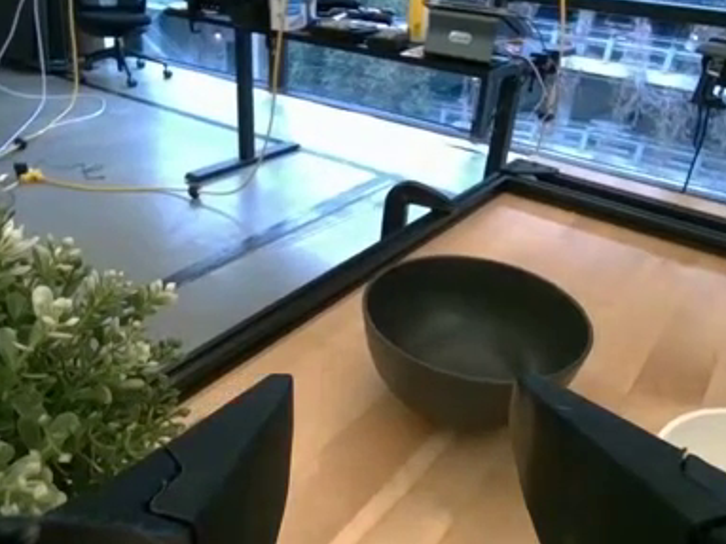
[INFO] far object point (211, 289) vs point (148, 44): point (148, 44)
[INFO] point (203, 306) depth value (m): 2.10
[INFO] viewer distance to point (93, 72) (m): 4.48
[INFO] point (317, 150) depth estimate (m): 3.56
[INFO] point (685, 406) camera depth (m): 0.46
